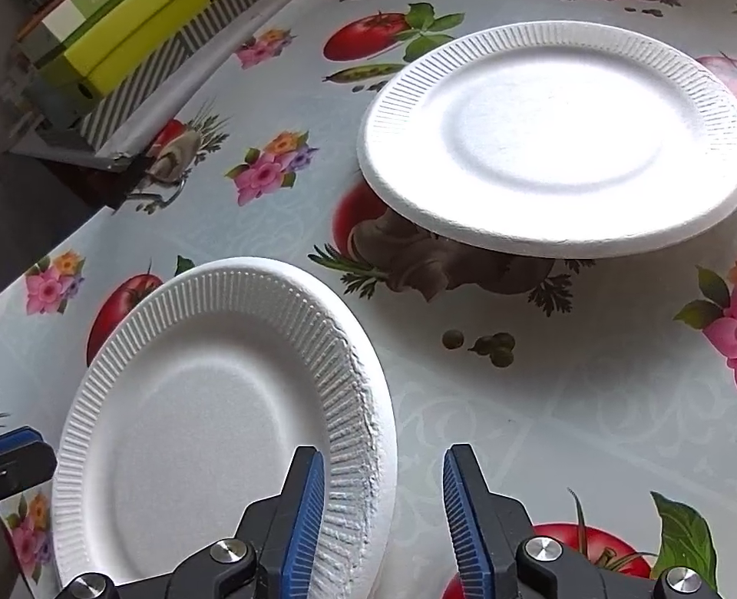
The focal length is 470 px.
the point at [719, 370] or the point at [524, 100] in front: the point at [719, 370]
the point at [231, 166] distance from viewpoint: 0.276 metres
the point at [494, 521] camera depth: 0.082 metres
farther from viewpoint the point at [333, 501] vs the point at [563, 157]: the point at [563, 157]
